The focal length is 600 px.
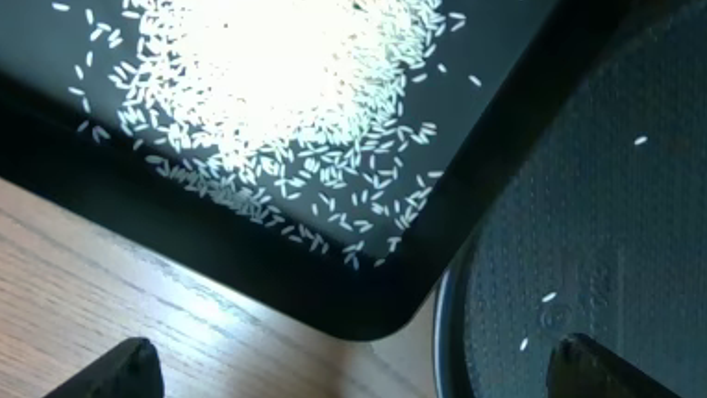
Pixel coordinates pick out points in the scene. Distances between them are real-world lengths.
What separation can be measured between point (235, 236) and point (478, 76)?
0.409ft

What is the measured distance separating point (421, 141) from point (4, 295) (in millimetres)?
217

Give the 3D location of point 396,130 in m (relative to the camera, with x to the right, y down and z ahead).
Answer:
(0.018, -0.029, 0.252)

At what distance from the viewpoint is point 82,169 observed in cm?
25.1

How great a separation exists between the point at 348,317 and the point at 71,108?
14.7 cm

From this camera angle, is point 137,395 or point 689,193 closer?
point 137,395

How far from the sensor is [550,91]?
0.221 meters

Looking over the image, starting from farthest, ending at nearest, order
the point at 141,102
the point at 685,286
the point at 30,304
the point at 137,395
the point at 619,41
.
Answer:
the point at 30,304
the point at 685,286
the point at 141,102
the point at 619,41
the point at 137,395

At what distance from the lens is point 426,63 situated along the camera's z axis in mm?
239

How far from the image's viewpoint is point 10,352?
312mm

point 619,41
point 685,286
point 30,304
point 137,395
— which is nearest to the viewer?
point 137,395

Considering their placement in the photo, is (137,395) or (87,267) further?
(87,267)

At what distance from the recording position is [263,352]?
0.308 m

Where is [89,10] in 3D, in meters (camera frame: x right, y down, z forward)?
(-0.105, -0.075, 0.234)

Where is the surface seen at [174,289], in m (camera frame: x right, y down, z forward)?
(-0.086, 0.043, 0.294)

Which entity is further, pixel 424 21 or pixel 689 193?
pixel 689 193

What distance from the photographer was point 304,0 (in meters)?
0.229

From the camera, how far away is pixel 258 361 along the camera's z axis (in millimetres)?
310

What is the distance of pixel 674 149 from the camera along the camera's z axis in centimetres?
25.0

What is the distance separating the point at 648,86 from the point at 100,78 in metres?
0.224

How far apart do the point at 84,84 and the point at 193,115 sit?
0.154ft

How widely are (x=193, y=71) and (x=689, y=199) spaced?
0.219 metres

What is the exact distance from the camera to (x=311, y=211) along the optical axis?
269 mm
